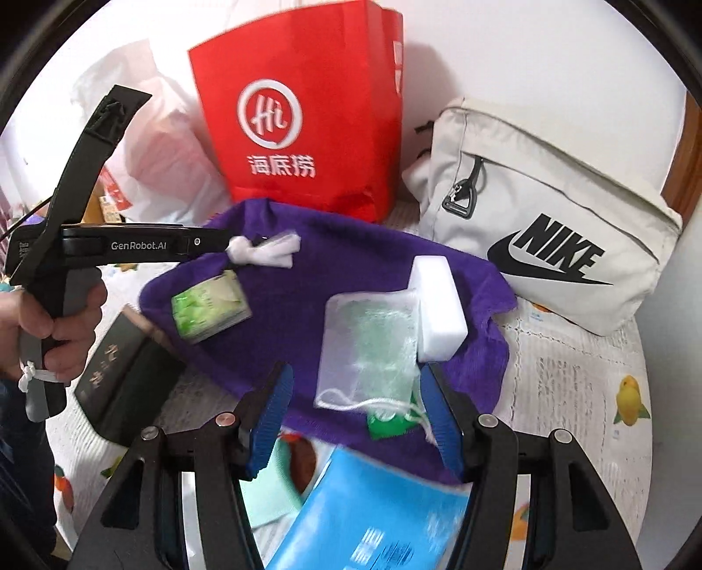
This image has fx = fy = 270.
<question>How far off is the blue pack at <373, 518> from whoever took this picture?
Options: 0.16 meters | 0.11 meters</question>
<answer>0.11 meters</answer>
<question>Verify: the purple towel at <351, 246> has smaller depth from the camera than the white sponge block at <439, 311>.
Options: Yes | No</question>
<answer>No</answer>
<question>Please report the distance between the lens and the cream Nike bag at <557, 233>.
Options: 0.20 meters | 0.31 meters | 0.12 meters | 0.48 meters</question>
<answer>0.20 meters</answer>
<question>How far away from the viewer does the red paper bag at <303, 127> sit?
Options: 0.13 meters | 0.23 meters</question>
<answer>0.23 meters</answer>
<question>Estimate the distance from the camera to the green packet at <391, 423>.
Options: 0.19 meters | 0.27 meters</question>
<answer>0.19 meters</answer>
<question>Please identify which of the knotted white cloth at <263, 252> and the green tissue pack at <211, 307> is nearest the camera.
Options: the green tissue pack | the knotted white cloth</question>
<answer>the green tissue pack</answer>
<question>How far away does point <134, 268> sit from the point where this was shot?
Options: 0.33 meters | 0.21 meters</question>
<answer>0.33 meters</answer>
